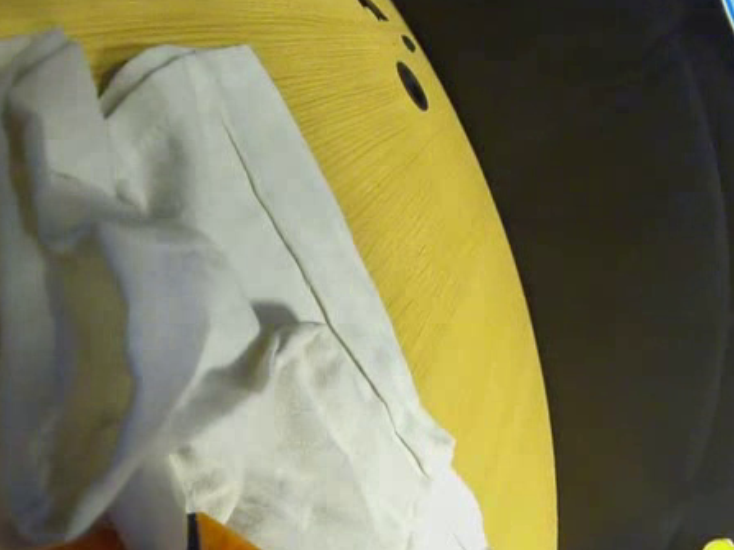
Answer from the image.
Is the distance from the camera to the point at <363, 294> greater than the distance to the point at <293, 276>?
Yes.

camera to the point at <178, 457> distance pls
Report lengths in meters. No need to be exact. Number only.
0.12

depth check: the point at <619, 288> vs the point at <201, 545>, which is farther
point at <619, 288>

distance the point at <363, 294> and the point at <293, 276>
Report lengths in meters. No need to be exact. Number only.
0.05

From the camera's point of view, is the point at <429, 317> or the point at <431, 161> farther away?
point at <431, 161>

